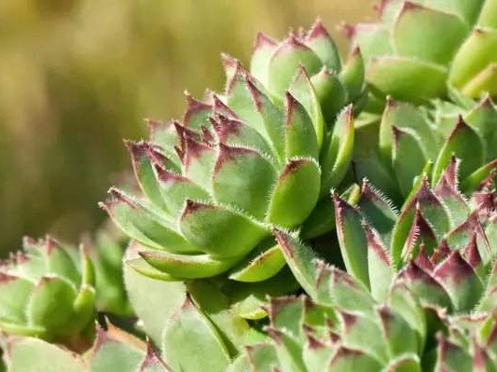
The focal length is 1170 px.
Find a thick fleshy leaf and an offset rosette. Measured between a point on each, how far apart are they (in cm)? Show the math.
Thick fleshy leaf: at (187, 264), depth ≈ 25.4 cm
Offset rosette: at (232, 181), depth ≈ 25.0 cm
Difference in the image plane ≈ 2.1 cm
Depth difference = 25.4 - 25.0 = 0.4 cm
Straight-line distance = sqrt(difference in the image plane^2 + depth difference^2) = sqrt(2.1^2 + 0.4^2) = 2.1 cm
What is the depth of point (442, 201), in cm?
24.4
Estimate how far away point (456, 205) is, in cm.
24.5
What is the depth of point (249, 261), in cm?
26.0
